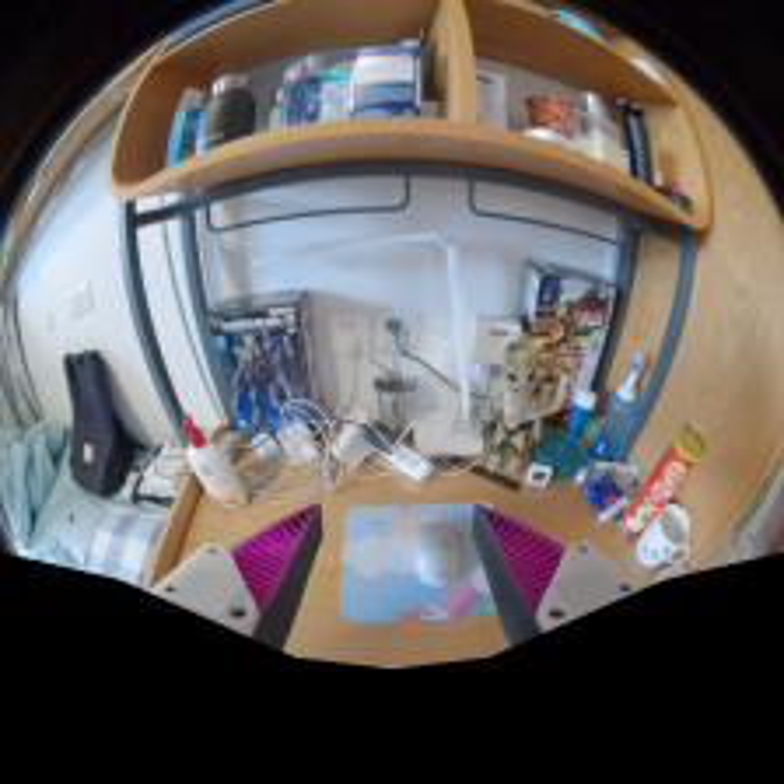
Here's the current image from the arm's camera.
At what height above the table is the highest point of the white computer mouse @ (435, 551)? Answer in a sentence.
It reaches 4.3cm.

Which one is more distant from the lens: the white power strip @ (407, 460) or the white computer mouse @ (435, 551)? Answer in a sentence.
It would be the white power strip.

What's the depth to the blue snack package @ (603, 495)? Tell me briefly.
Estimated at 45.4cm.

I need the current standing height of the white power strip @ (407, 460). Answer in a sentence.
I'd say 4.9cm.

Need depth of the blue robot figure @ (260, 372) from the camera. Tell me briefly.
Approximately 54.6cm.

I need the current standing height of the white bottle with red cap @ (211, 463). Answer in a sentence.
I'd say 15.5cm.

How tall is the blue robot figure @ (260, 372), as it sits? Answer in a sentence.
Its top is 23.8cm up.

